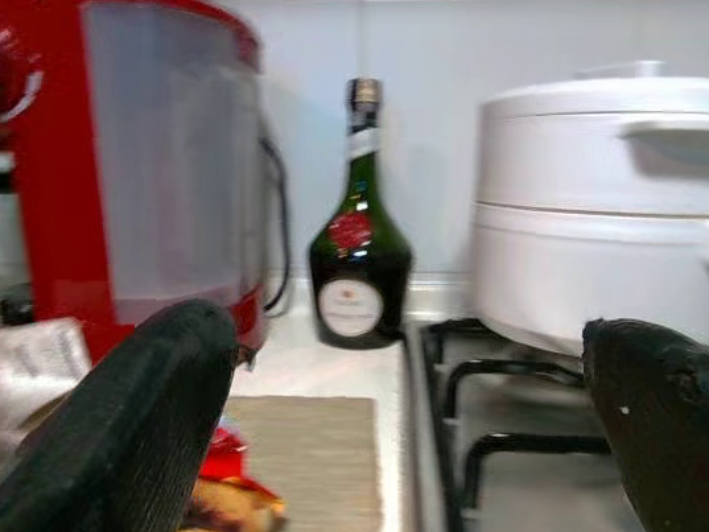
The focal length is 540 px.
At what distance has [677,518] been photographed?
2.80 inches

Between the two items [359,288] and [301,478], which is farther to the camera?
[359,288]

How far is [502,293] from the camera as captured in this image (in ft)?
1.214

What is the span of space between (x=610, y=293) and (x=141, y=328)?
30.7 cm

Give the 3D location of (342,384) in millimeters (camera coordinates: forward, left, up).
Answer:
(403, 9, -90)

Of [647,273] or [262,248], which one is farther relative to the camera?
[262,248]

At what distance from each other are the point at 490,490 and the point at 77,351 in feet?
0.947

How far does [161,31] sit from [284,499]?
0.991 feet

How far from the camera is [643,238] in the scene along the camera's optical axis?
0.313 meters

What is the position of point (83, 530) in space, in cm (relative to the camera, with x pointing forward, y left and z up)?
(5.4, 2.8, -2.7)

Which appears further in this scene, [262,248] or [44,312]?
[262,248]

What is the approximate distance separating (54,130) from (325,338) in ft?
0.874

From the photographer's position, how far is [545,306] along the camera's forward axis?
0.343m

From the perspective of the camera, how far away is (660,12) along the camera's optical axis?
0.511 metres

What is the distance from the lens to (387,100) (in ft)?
1.782

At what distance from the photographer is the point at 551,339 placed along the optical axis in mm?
344

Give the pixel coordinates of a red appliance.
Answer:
[141, 166]

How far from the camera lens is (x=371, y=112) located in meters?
0.470
